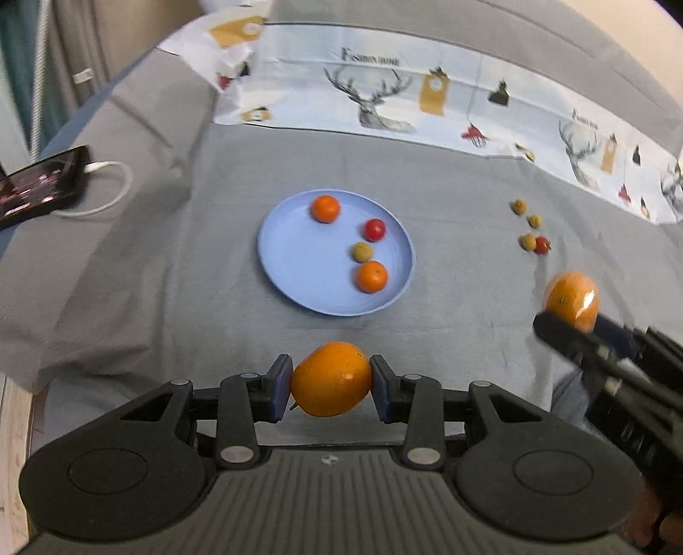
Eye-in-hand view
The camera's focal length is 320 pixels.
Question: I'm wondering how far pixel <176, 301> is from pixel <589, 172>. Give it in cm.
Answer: I get 103.0cm.

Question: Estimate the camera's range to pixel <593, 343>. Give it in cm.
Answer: It's 11.7cm away.

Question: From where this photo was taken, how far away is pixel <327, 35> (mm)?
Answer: 499mm, roughly.

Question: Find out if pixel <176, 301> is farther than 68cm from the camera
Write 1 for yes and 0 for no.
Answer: 0

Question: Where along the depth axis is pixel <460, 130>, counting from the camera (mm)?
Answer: About 615mm from the camera.

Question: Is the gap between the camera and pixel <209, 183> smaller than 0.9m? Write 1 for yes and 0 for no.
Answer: 1

